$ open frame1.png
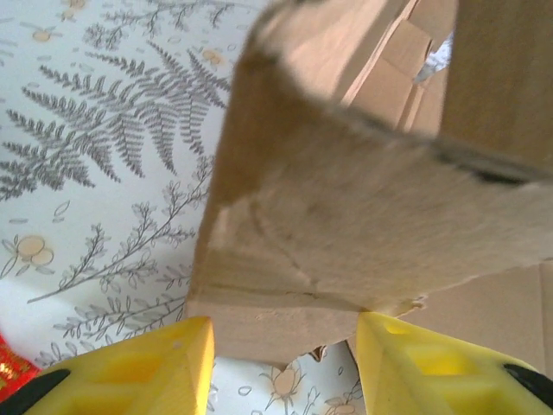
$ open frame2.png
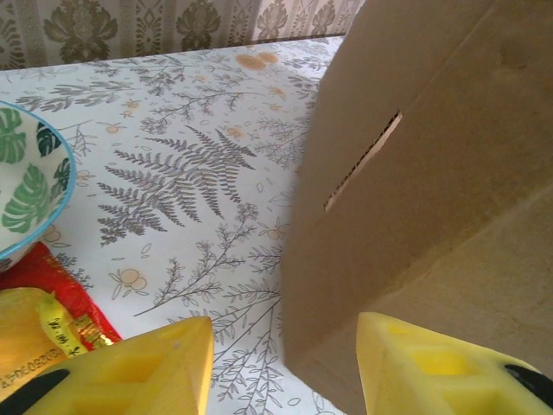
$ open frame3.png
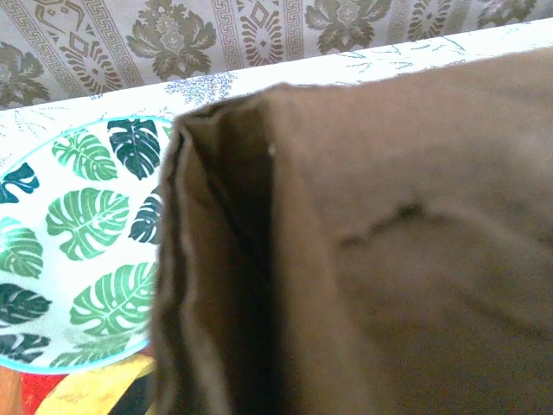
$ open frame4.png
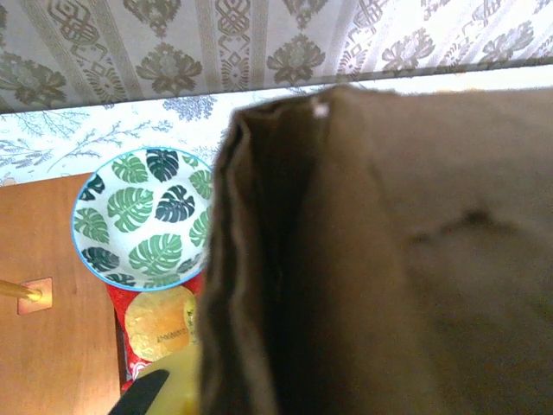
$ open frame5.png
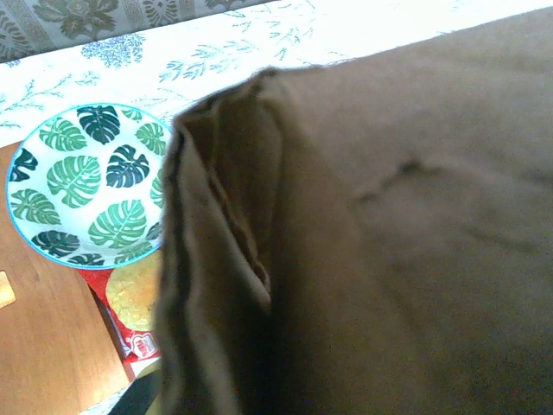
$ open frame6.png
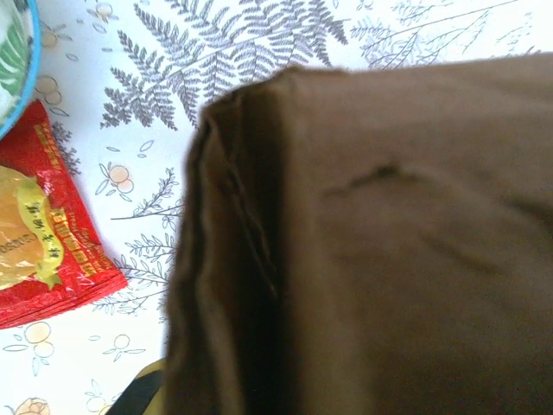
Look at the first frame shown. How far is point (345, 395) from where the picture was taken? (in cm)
17.2

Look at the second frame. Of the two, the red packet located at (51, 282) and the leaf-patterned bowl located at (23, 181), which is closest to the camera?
red packet

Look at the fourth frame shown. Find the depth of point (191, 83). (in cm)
38.7

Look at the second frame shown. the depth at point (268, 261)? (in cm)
24.1

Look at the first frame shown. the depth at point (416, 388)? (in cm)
5.8

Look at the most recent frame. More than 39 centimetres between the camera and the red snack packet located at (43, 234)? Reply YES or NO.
NO

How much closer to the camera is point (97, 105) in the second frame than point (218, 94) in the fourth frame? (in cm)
9.3

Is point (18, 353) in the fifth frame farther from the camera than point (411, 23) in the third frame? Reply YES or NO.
NO

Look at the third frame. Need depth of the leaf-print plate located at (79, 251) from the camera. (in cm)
18.5

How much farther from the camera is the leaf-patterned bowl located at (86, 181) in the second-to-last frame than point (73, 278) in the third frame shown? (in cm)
9.8

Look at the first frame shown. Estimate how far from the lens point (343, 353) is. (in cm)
18.3

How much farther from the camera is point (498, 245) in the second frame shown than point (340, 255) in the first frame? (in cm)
2.5

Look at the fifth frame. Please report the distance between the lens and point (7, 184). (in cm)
22.5

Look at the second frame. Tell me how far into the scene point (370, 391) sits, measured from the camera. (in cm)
8.2

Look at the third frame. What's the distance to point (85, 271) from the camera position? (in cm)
18.1

